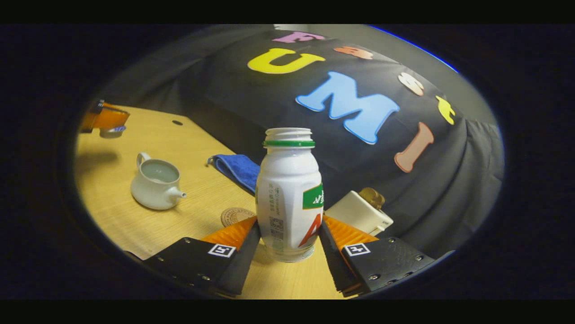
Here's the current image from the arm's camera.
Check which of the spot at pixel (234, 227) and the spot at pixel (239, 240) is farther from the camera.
spot at pixel (234, 227)
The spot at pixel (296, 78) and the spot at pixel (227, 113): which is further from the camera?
spot at pixel (227, 113)
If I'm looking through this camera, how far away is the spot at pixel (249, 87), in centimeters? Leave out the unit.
52.0
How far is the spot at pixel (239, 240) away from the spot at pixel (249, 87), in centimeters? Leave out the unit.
66.0
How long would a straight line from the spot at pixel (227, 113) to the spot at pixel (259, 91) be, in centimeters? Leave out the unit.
18.3
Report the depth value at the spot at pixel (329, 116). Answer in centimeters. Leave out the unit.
49.0
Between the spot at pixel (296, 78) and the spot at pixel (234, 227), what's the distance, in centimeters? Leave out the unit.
61.5
